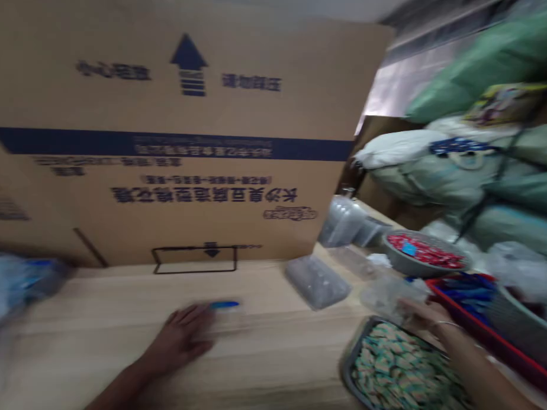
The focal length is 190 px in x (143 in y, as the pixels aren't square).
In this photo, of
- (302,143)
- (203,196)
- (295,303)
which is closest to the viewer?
(302,143)

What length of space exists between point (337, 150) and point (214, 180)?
10.92 inches

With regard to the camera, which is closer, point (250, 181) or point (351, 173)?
point (250, 181)

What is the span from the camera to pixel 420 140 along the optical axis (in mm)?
1082

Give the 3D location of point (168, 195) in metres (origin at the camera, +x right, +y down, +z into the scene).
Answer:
(-0.244, -0.030, 0.415)

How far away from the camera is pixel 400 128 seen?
1.303m

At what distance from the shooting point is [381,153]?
1.210 meters

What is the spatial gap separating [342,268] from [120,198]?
69.2 centimetres

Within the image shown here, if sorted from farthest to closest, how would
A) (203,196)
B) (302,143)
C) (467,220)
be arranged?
(467,220), (203,196), (302,143)

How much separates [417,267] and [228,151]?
68.7 cm

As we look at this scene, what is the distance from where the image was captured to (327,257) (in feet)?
2.289

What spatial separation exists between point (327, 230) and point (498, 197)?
0.718 m

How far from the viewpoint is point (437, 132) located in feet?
3.589

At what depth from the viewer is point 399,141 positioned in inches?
45.93

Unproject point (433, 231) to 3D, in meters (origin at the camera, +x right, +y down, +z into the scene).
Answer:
(0.820, 0.184, 1.037)

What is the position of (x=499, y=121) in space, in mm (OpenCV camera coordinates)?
(1040, -516, 967)

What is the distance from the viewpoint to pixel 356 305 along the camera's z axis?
49.8 cm

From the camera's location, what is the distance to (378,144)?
4.198 ft

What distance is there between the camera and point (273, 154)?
0.388 metres

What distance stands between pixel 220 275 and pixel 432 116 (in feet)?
4.965

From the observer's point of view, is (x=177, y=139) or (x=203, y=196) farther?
(x=203, y=196)

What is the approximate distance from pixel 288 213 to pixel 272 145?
22.8 centimetres

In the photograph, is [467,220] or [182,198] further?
[467,220]
